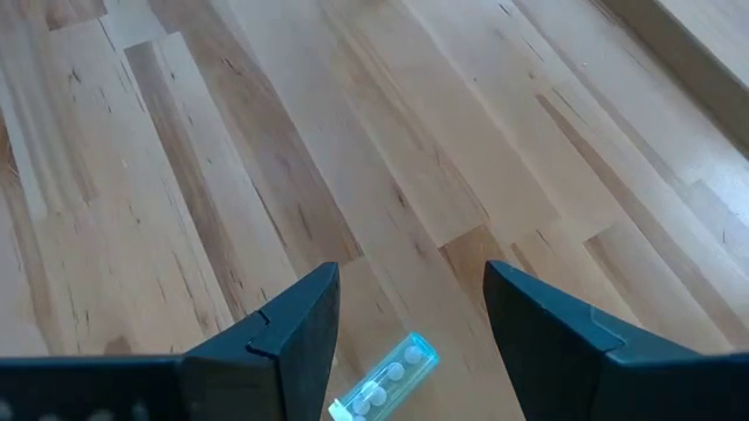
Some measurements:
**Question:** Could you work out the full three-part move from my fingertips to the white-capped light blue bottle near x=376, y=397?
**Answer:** The fingertips need to go 1.4 cm to the left, 11.5 cm down and 6.4 cm forward.

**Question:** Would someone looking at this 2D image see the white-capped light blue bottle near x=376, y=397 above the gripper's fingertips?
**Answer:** No.

